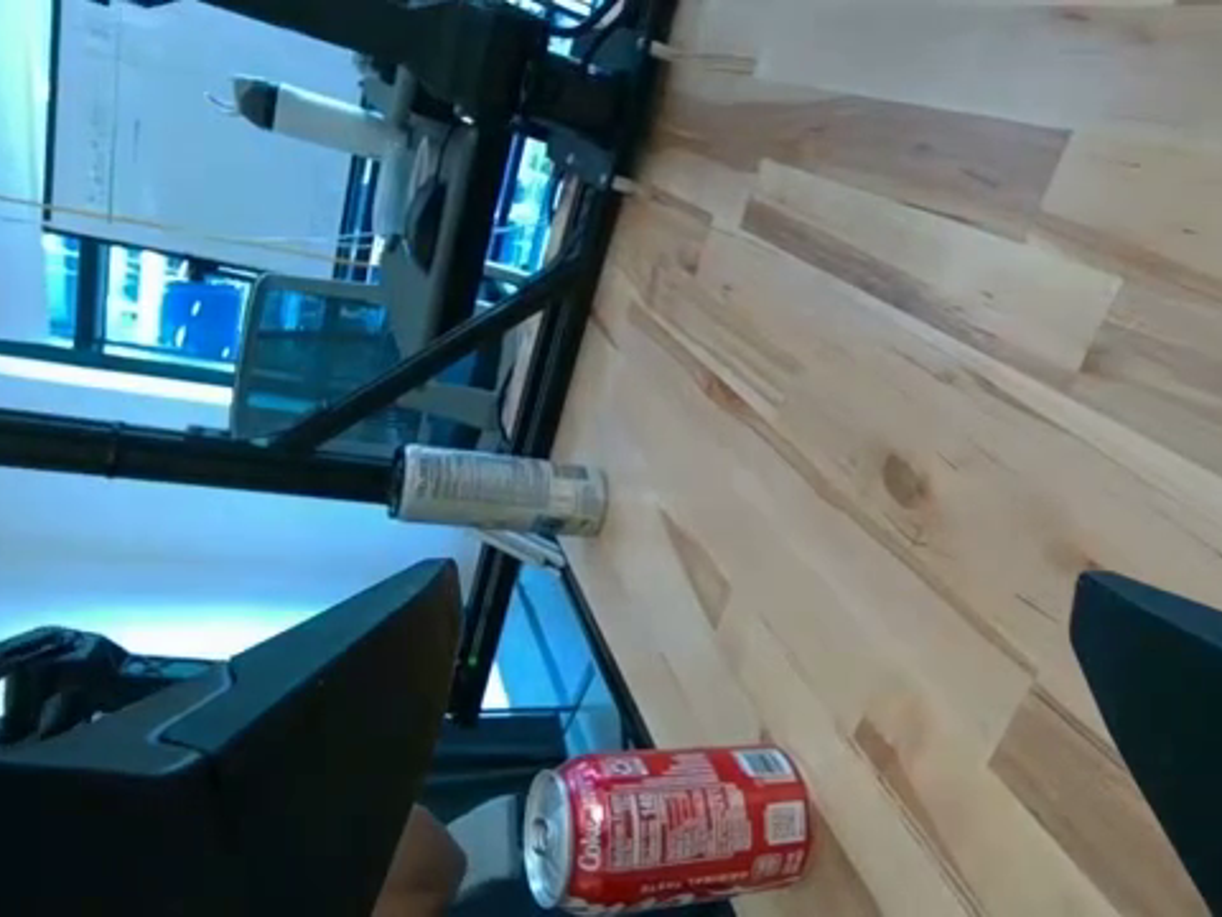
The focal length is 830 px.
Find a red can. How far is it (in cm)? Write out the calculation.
Pixel: (660, 829)
Edge pixels: (525, 838), (807, 821)
Size in the image = sqrt((807 - 525)^2 + (838 - 821)^2) = 283 px
True size: about 12.9 cm
Distance from the camera = focal length * true size / size in the image = 830 * 12.9 / 283 = 37.8 cm
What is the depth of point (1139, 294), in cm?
27.5
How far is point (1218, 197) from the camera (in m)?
0.256
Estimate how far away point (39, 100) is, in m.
2.461
